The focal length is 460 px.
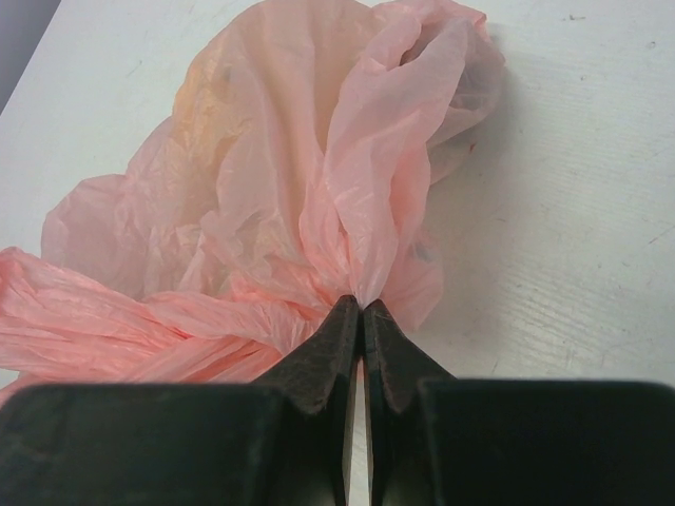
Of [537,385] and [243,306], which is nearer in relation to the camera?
[537,385]

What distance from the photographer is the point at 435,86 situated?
0.178 meters

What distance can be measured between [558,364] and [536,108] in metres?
0.150

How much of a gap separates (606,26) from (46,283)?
1.077 feet

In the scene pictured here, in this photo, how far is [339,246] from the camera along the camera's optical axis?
152 millimetres

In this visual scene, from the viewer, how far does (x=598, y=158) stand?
0.243 m

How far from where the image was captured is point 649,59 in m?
0.244

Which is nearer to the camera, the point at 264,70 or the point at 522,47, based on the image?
the point at 264,70

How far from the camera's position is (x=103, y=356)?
205 millimetres

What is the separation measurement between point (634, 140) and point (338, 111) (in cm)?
17.7

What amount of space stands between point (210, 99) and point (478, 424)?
0.696 ft

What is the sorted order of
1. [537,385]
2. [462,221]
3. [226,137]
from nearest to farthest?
[537,385] → [226,137] → [462,221]

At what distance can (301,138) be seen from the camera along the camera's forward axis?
7.22 inches

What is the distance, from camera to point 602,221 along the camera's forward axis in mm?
235

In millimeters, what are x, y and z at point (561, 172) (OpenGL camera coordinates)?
(128, 46, -251)

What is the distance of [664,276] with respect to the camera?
0.707ft

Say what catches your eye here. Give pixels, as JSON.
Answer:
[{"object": "film", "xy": [361, 303]}]

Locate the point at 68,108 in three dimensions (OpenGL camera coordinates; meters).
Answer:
(-0.280, 0.151, -0.492)
